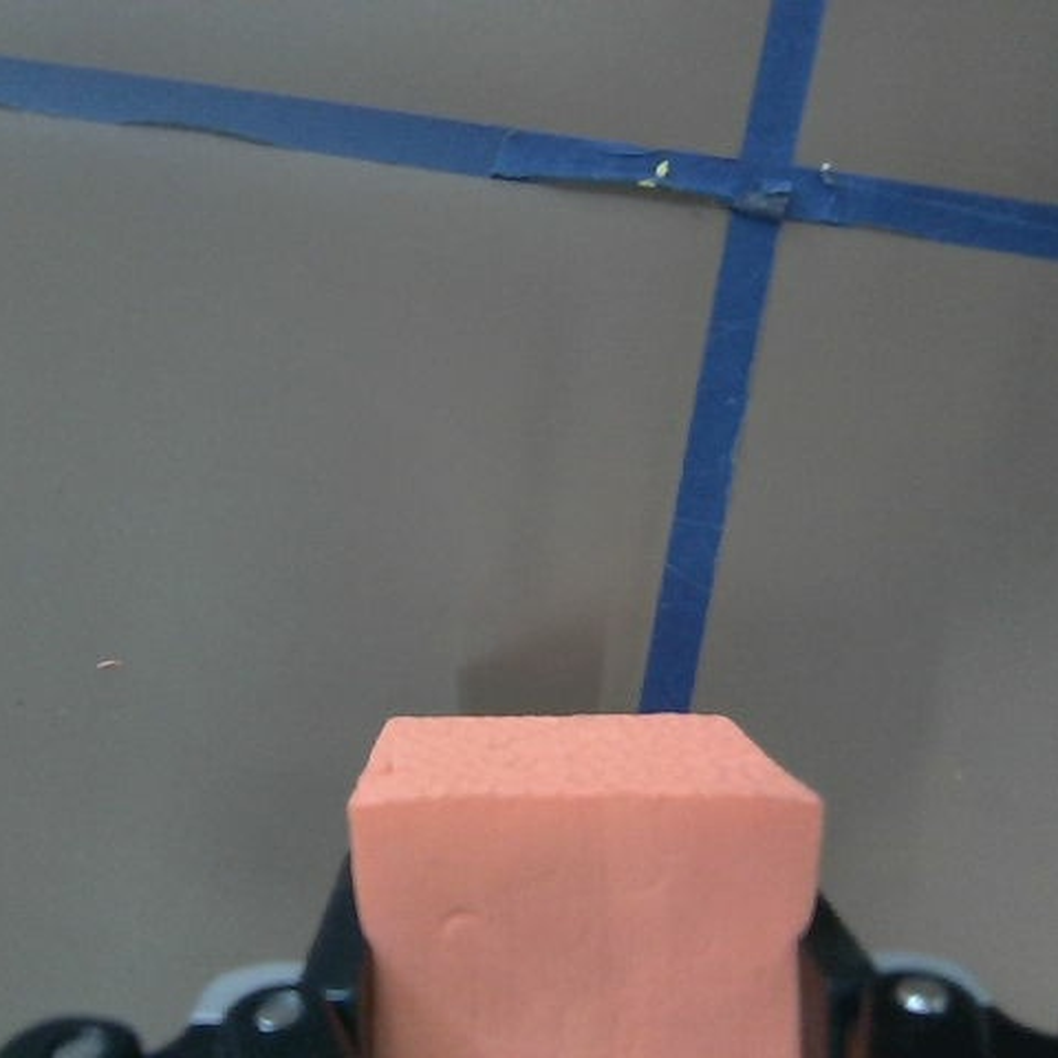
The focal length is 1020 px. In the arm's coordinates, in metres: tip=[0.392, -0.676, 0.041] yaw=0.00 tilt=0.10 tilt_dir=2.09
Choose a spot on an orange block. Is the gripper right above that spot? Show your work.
Orange block: pixel (585, 887)
Spot straight below the gripper: (565, 901)
Gap right in the image ≈ 0.002 m
Gap up in the image ≈ 0.016 m
Image right, in the arm's axes = (cos(yaw), sin(yaw)) = (cos(0.00), sin(0.00)) = (1.000, 0.000)
Image up, in the arm's axes = (-sin(yaw), cos(yaw)) = (0.000, 1.000)
Move = gap right × image right + gap up × image up = 0.002 × (1.000, 0.000) + 0.016 × (0.000, 1.000) = (0.002, 0.016) m
Target = tip + move = (0.392, -0.676) + (0.002, 0.016) = (0.394, -0.660) m
Length of the move = √(0.002² + 0.016²) = 0.016 m
Lined up (within 0.02 m)? 0.016 < 0.02, so yes
